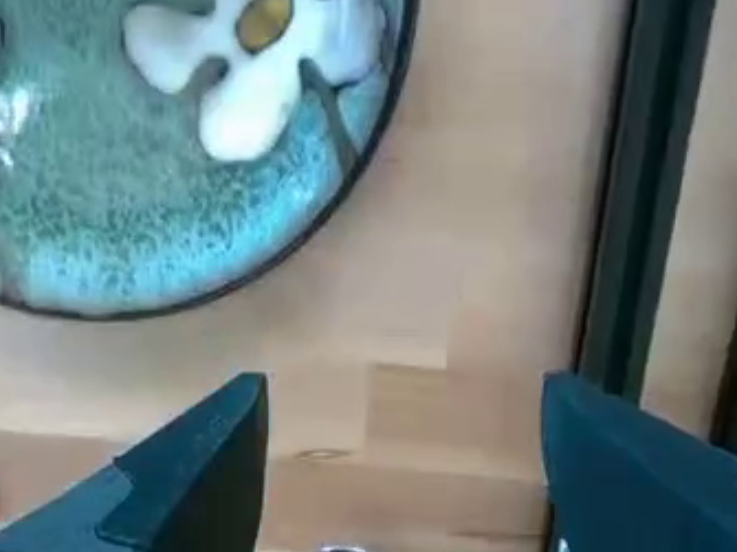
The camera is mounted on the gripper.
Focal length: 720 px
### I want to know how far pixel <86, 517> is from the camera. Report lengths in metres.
0.061 metres

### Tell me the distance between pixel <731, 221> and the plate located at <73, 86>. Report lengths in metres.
0.226 metres

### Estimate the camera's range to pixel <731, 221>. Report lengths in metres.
0.241 metres

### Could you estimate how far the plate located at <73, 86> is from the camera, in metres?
0.240 metres

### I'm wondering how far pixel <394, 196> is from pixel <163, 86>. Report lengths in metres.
0.086 metres

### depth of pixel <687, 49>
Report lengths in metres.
0.214 metres

